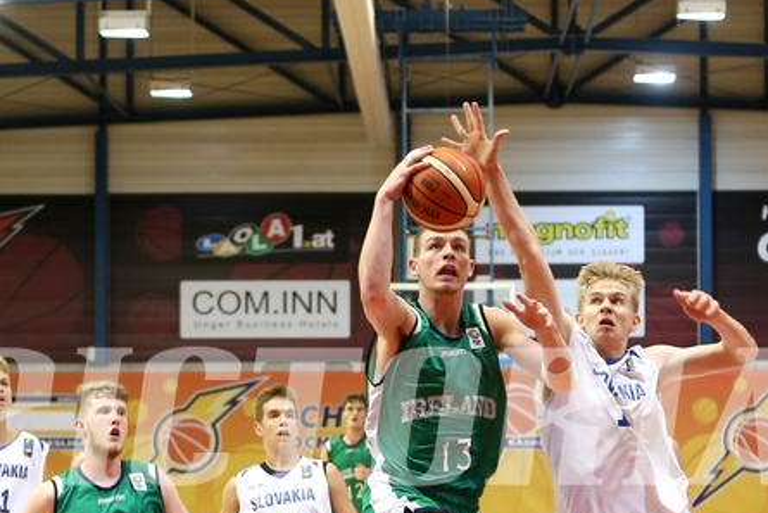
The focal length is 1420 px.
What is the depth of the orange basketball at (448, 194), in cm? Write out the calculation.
Edges: (444, 146), (444, 232)
Actual size ≈ 30.6 cm
Size in pixels = 232 − 146 = 86 px
Distance from the camera = focal length × actual size ÷ size in pixels = 1420 × 30.6 ÷ 86 = 505.3 cm
